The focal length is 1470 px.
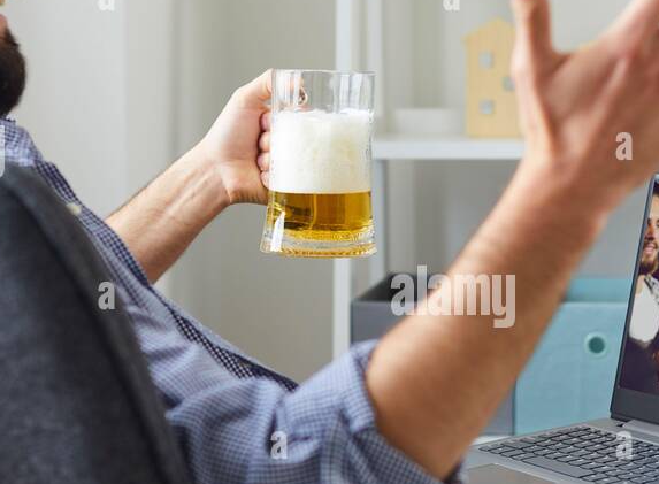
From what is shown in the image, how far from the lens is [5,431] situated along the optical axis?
71 cm

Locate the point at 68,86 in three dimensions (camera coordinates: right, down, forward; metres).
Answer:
(-0.32, -0.19, 1.84)

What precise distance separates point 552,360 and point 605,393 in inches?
3.2

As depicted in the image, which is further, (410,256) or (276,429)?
(410,256)

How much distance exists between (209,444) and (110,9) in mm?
1110

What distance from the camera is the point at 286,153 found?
1194 millimetres

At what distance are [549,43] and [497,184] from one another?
1505mm

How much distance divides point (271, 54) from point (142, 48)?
0.40m

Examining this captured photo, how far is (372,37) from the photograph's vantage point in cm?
208

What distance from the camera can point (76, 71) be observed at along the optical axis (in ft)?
6.05

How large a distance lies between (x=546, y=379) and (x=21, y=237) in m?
1.23

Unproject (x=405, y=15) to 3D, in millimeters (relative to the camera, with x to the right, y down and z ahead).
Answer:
(115, -339, 2242)

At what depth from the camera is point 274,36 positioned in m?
2.28

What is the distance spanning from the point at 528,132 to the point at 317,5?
1556mm

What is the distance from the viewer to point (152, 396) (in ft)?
2.42

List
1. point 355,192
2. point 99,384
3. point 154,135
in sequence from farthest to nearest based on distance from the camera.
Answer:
point 154,135 > point 355,192 > point 99,384

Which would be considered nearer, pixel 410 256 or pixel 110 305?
pixel 110 305

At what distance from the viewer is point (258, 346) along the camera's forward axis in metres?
2.30

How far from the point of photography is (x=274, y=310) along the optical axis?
230cm

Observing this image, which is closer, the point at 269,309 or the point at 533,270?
the point at 533,270

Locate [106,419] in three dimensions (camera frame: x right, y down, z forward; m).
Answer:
(-0.11, 0.09, 0.72)

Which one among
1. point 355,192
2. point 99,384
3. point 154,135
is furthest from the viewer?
point 154,135

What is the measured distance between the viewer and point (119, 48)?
183cm
